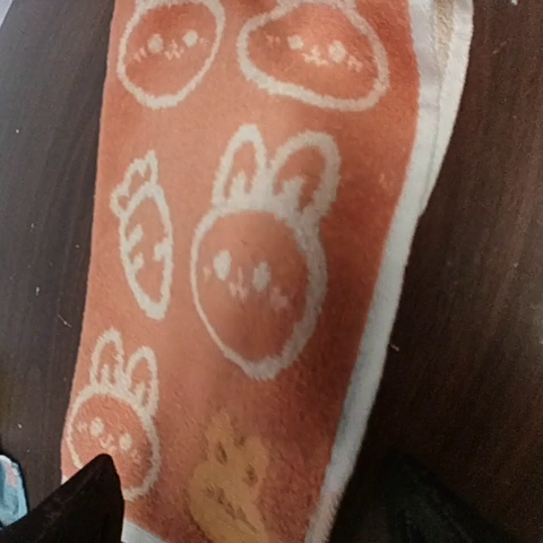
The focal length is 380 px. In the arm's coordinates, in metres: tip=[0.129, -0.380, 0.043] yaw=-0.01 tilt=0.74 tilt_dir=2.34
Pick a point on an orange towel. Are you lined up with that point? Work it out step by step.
Orange towel: pixel (275, 132)
Where the gripper would land if lowered vertically: (290, 457)
Gap right in the picture ≈ -0.001 m
Gap up in the picture ≈ 0.100 m
Picture right, in the arm's axes = (cos(yaw), sin(yaw)) = (cos(-0.01), sin(-0.01)) = (1.000, -0.010)
Picture up, in the arm's axes = (-sin(yaw), cos(yaw)) = (0.010, 1.000)
Move = gap right * picture right + gap up * picture up = -0.001 * (1.000, -0.010) + 0.100 * (0.010, 1.000) = (0.000, 0.100) m
Target = tip + move = (0.129, -0.380) + (0.000, 0.100) = (0.129, -0.280) m
Length of the move = sqrt(0.000^2 + 0.100^2) = 0.100 m
Lined up (within 0.02 m)? 0.100 >= 0.02, so no
